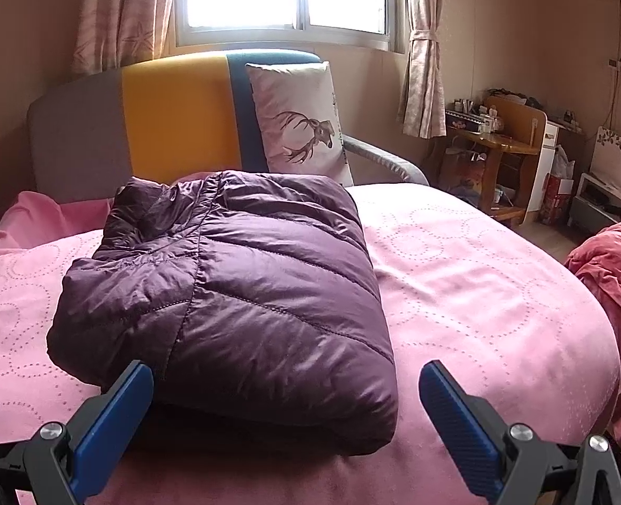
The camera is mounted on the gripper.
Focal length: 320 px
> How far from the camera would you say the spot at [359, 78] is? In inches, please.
59.4 inches.
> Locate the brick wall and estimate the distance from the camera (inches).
No brick wall in this image.
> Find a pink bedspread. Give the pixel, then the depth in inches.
[469, 280], 15.8 inches
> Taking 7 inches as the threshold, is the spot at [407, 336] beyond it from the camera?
Yes.
